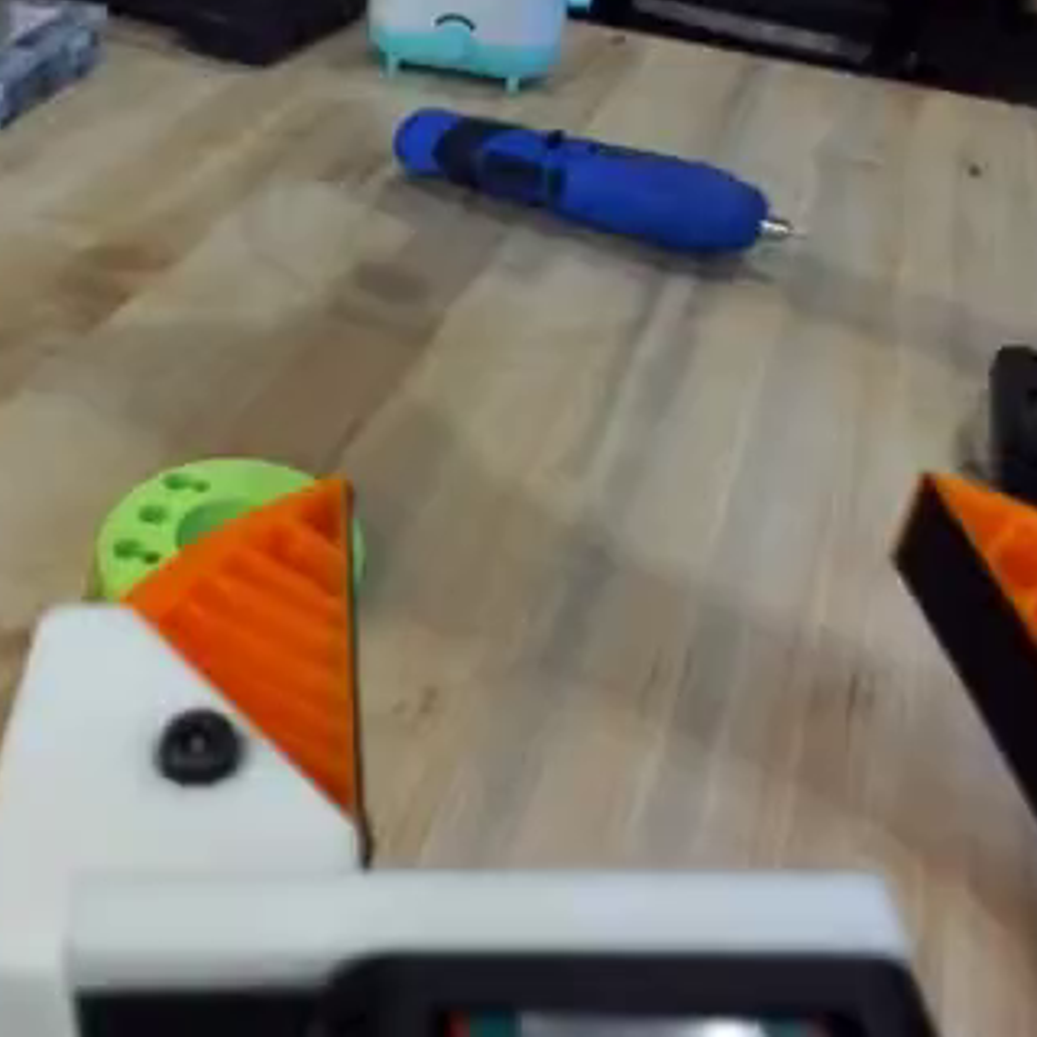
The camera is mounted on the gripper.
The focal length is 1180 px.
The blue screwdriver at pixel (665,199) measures 4 centimetres across.
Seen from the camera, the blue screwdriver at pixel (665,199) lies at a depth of 60 centimetres.
